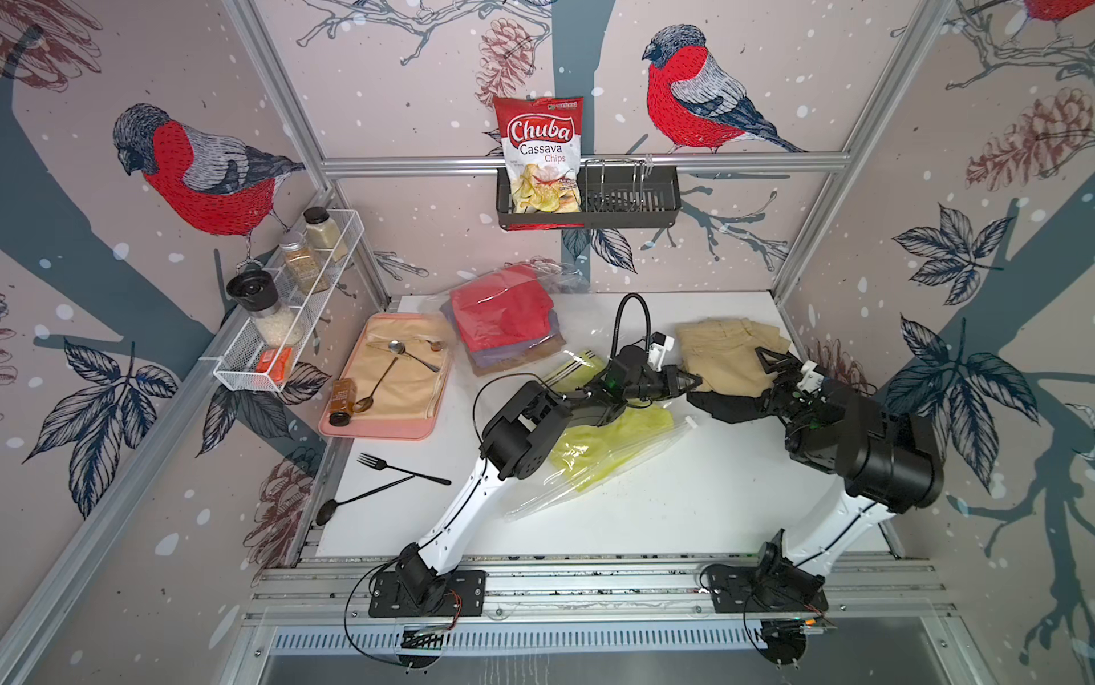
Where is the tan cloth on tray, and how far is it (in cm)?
(401, 363), 107.8 cm
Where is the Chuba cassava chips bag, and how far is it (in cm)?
(542, 152), 83.8 cm
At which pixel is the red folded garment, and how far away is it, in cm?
(507, 306), 107.6 cm
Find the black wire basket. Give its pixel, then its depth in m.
(616, 193), 1.094 m
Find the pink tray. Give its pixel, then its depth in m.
(393, 386), 1.032 m
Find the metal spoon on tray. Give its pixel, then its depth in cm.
(400, 349), 109.6 cm
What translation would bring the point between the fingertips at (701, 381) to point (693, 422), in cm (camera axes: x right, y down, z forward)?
-2.1, 8.9, -0.9
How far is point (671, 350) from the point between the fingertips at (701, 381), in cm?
9.5
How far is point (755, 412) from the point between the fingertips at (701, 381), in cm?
14.8
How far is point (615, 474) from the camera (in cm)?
87.4
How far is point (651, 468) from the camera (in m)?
0.904
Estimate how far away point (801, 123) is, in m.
0.910
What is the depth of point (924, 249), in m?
0.772
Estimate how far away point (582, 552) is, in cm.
81.0
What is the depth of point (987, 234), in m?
0.659
